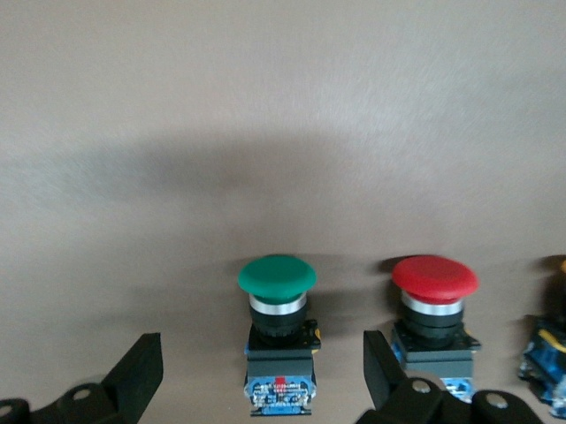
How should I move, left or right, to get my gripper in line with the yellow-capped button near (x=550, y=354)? Right!
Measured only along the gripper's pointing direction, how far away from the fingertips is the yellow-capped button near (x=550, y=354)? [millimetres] Approx. 8 millimetres.
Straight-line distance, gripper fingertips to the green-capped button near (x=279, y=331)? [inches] The fingertips are 0.4 inches from the green-capped button near (x=279, y=331).
